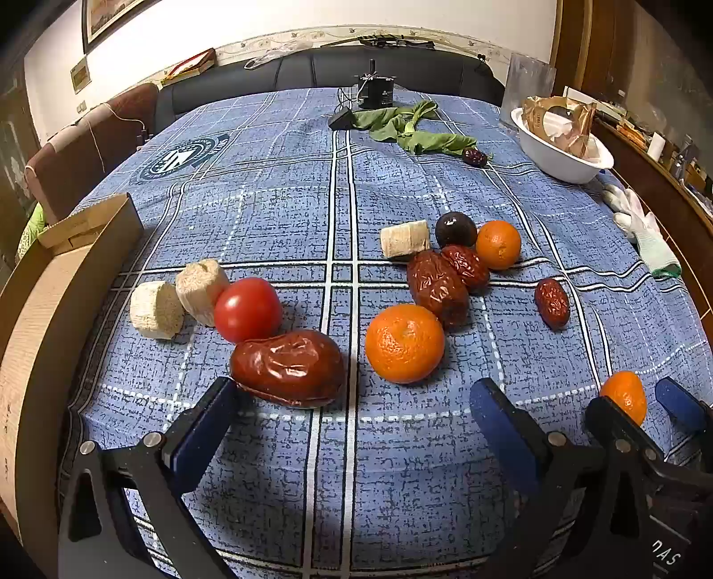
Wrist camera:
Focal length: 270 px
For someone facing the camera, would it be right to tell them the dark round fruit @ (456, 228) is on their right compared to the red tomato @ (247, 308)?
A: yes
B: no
B
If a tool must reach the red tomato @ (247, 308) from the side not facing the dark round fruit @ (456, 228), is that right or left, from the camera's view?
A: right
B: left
B
